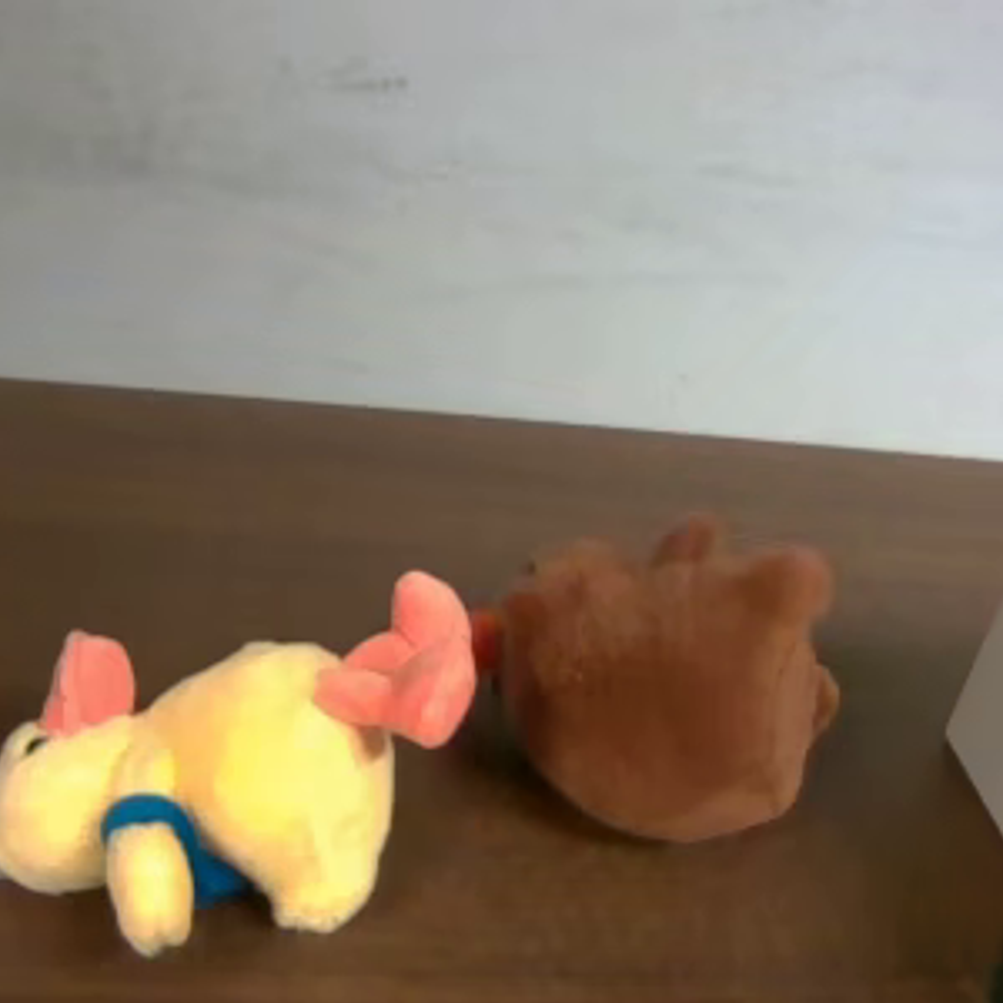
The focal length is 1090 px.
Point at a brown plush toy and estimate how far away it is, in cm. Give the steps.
Pixel: (663, 683)
Edge pixels: (510, 717), (814, 655)
Apparent size = √((814 − 510)² + (717 − 655)²) = 310 px
True size ≈ 9.7 cm
Depth = focal length × true size / apparent size = 1090 × 9.7 / 310 = 34.1 cm
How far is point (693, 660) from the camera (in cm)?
32.4
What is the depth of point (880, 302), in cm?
60.7
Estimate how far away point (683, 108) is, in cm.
55.2
